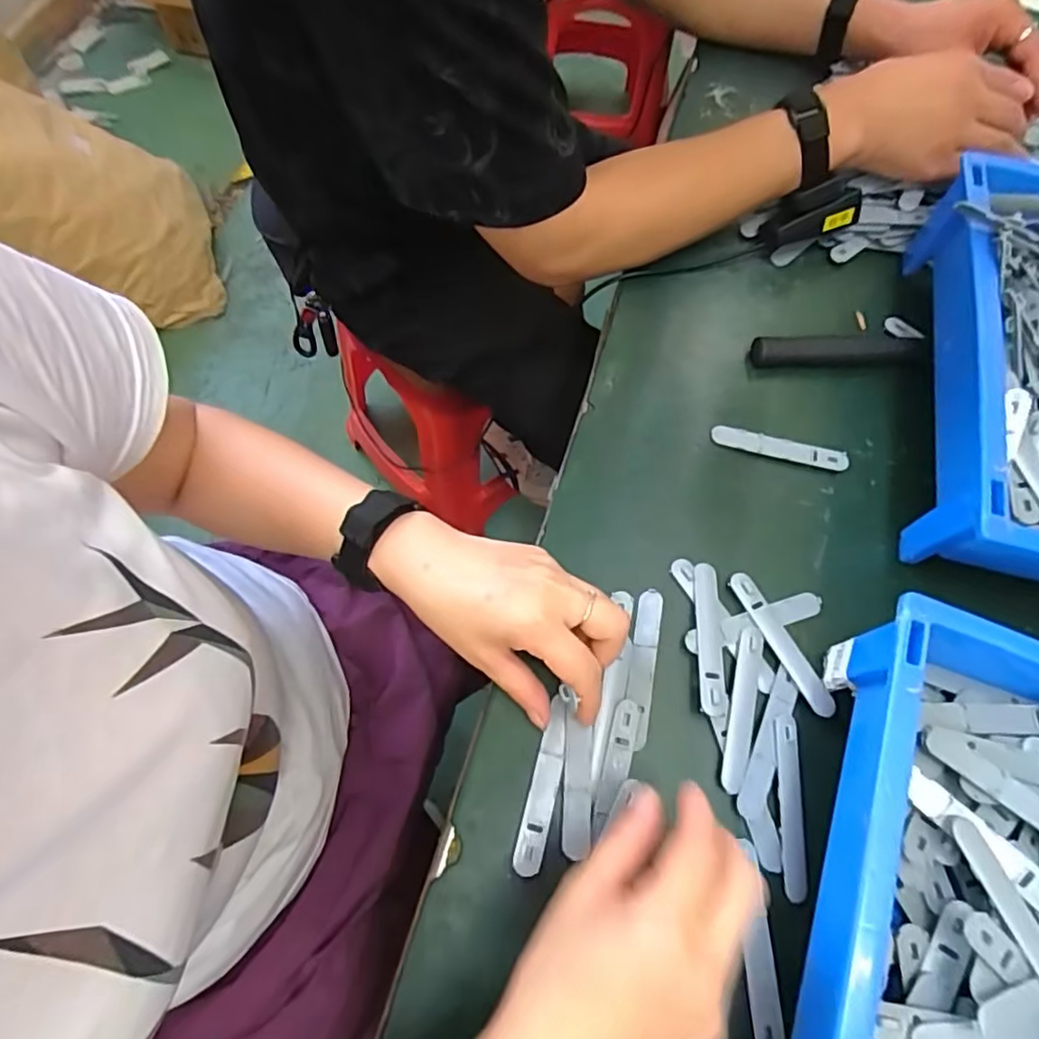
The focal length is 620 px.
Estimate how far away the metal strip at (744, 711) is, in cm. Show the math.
Opposite edges: (755, 628), (732, 795)
True size: about 9.9 cm
Size in pixels = sqrt((755 - 732)^2 + (795 - 628)^2) = 169 px
Distance = focal length * true size / size in pixels = 620 * 9.9 / 169 = 36.3 cm
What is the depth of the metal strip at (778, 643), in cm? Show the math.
Opposite edges: (736, 573), (831, 717)
True size: about 10.6 cm
Size in pixels = sqrt((831 - 736)^2 + (717 - 573)^2) = 173 px
Distance = focal length * true size / size in pixels = 620 * 10.6 / 173 = 38.0 cm
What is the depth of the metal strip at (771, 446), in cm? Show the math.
Opposite edges: (710, 433), (849, 465)
True size: about 10.1 cm
Size in pixels = sqrt((849 - 710)^2 + (465 - 433)^2) = 143 px
Distance = focal length * true size / size in pixels = 620 * 10.1 / 143 = 43.8 cm
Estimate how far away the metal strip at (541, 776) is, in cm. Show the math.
Opposite edges: (562, 699), (521, 877)
True size: about 10.2 cm
Size in pixels = sqrt((562 - 521)^2 + (877 - 699)^2) = 183 px
Distance = focal length * true size / size in pixels = 620 * 10.2 / 183 = 34.6 cm
